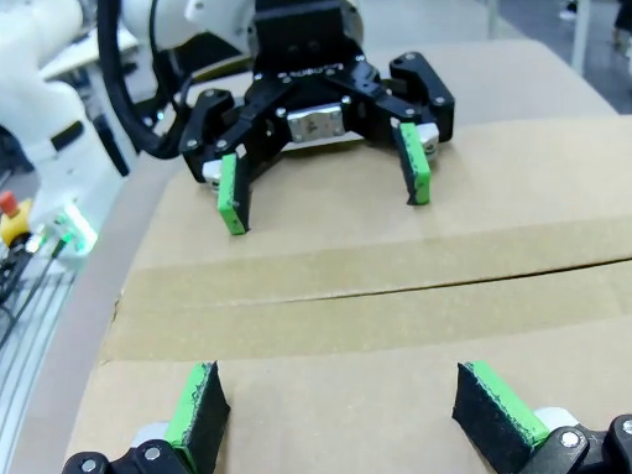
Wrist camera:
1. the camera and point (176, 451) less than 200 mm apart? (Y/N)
Y.
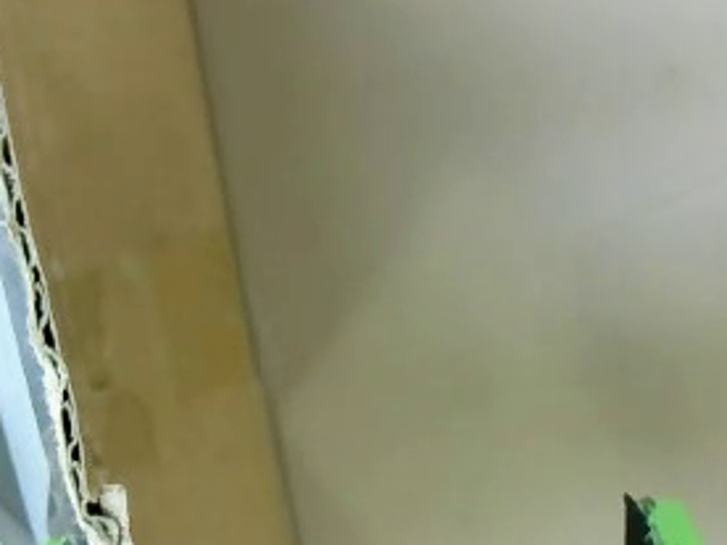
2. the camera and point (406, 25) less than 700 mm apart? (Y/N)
Y.
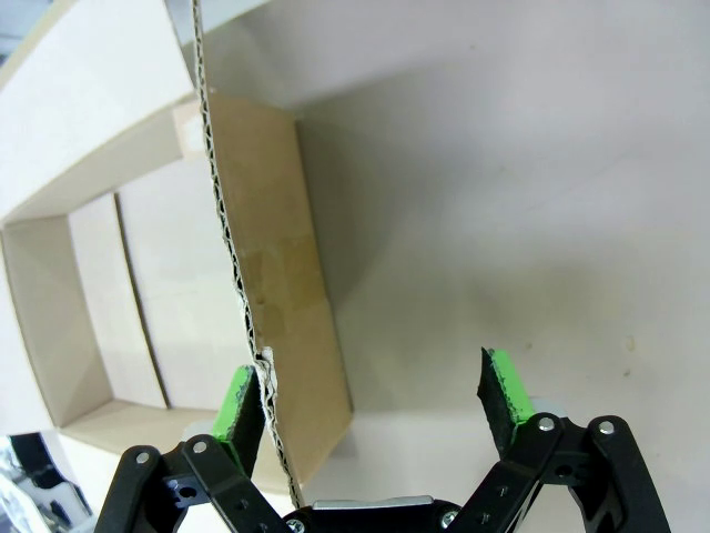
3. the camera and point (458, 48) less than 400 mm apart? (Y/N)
Y.
